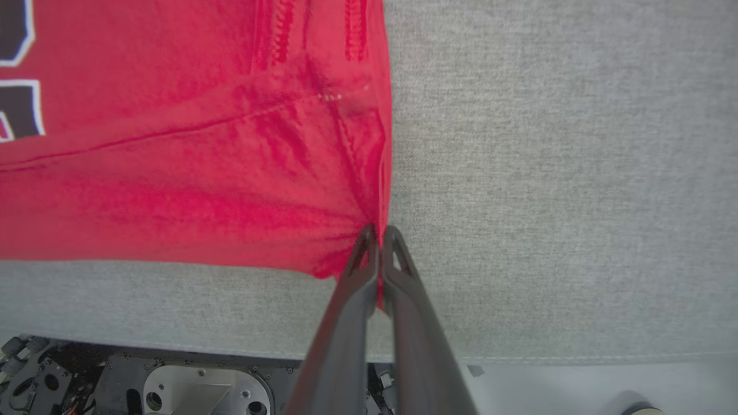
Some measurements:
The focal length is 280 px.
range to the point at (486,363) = 13 cm
